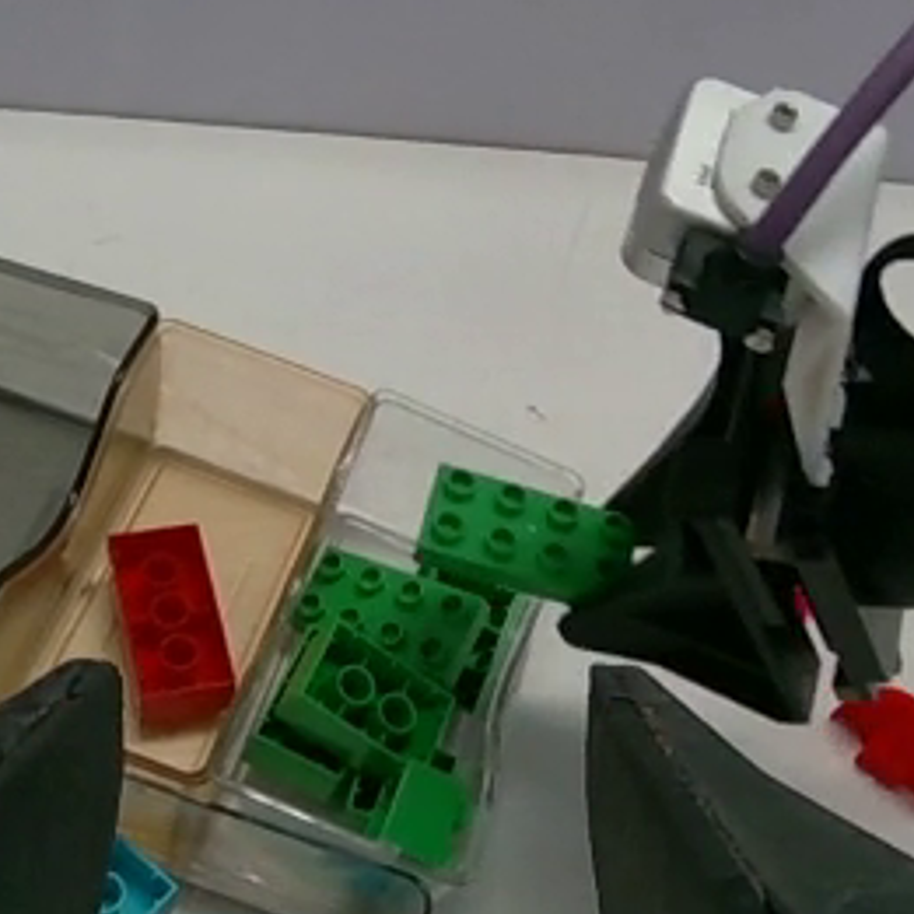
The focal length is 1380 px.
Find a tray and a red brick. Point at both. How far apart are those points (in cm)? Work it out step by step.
Tray: at (36, 295), depth ≈ 48.7 cm
Red brick: at (169, 625), depth ≈ 46.4 cm
Gap across the image ≈ 12.6 cm
Depth gap = 48.7 − 46.4 = 2.3 cm
Total distance = √(gap across the image² + depth gap²) = √(12.6² + 2.3²) = 12.8 cm
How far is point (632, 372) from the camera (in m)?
0.606
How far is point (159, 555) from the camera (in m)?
0.472
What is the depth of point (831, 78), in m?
0.671
